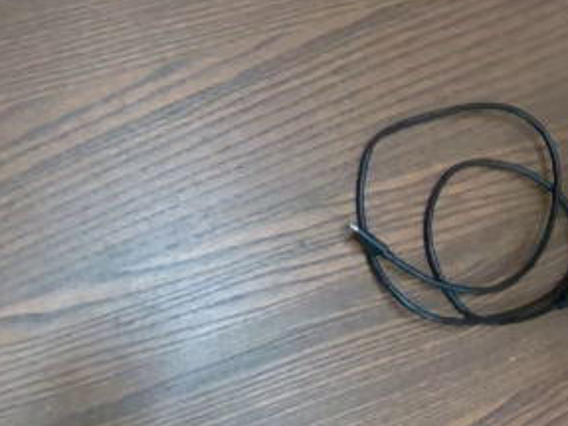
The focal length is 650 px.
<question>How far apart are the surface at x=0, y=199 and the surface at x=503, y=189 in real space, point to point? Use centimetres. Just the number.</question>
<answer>33.7</answer>
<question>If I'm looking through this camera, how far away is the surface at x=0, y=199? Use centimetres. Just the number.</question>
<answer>38.4</answer>
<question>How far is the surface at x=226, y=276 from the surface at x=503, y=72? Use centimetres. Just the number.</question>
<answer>25.7</answer>
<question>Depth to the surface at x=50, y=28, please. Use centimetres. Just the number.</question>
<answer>41.5</answer>
